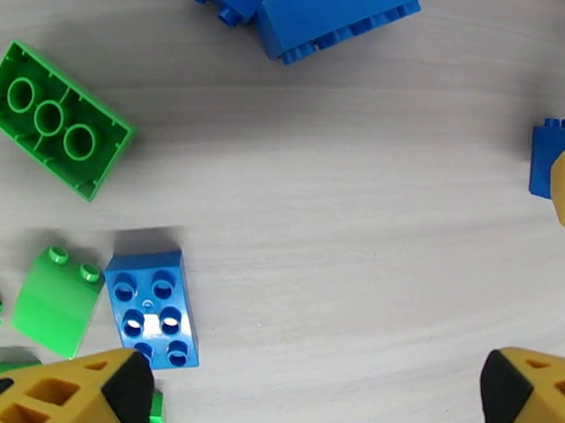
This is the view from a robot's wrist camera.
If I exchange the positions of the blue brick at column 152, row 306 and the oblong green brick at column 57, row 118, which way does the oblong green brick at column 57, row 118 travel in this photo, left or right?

right

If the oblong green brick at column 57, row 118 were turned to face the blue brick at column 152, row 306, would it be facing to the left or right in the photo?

right

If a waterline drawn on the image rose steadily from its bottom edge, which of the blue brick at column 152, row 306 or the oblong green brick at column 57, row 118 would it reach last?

the oblong green brick

